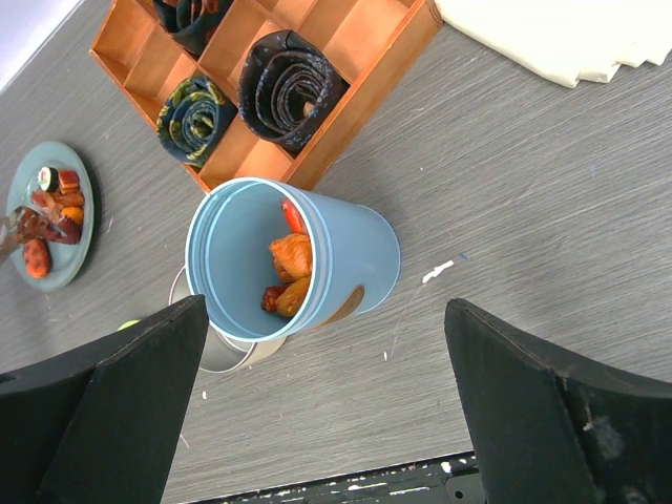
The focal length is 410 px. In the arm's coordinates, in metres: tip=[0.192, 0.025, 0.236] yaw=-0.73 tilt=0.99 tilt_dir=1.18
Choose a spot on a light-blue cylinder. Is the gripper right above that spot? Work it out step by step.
Light-blue cylinder: at (238, 217)
Where the gripper would land: (452, 284)
Gap right in the picture ≈ -0.128 m
Gap up in the picture ≈ 0.052 m
Picture right, in the arm's axes = (cos(yaw), sin(yaw)) = (cos(-0.73), sin(-0.73)) = (0.745, -0.667)
Picture up, in the arm's axes = (-sin(yaw), cos(yaw)) = (0.667, 0.745)
Move = gap right × picture right + gap up × picture up = -0.128 × (0.745, -0.667) + 0.052 × (0.667, 0.745) = (-0.061, 0.124) m
New position = tip + move = (0.192, 0.025) + (-0.061, 0.124) = (0.131, 0.149) m
Distance to move = √((-0.061)² + 0.124²) = 0.138 m
Lined up (within 0.02 m)? 0.138 ≥ 0.02, so no
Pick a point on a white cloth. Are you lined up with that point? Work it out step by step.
White cloth: at (570, 41)
Where the gripper would land: (452, 284)
Gap right in the picture ≈ 0.093 m
Gap up in the picture ≈ 0.177 m
Picture right, in the arm's axes = (cos(yaw), sin(yaw)) = (cos(-0.73), sin(-0.73)) = (0.745, -0.667)
Picture up, in the arm's axes = (-sin(yaw), cos(yaw)) = (0.667, 0.745)
Move = gap right × picture right + gap up × picture up = 0.093 × (0.745, -0.667) + 0.177 × (0.667, 0.745) = (0.187, 0.070) m
New position = tip + move = (0.192, 0.025) + (0.187, 0.070) = (0.379, 0.095) m
Distance to move = √(0.187² + 0.070²) = 0.200 m
Lined up (within 0.02 m)? 0.200 ≥ 0.02, so no
